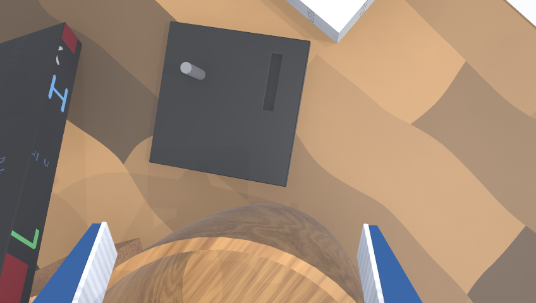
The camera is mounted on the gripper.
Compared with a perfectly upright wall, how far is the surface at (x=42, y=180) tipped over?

0°.

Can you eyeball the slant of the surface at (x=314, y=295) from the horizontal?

0°.

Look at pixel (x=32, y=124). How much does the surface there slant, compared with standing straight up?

51°.

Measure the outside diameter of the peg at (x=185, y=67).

0.2 inches.

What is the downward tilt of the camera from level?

83°.

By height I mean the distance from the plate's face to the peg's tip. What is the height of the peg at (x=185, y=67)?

1.0 inches.

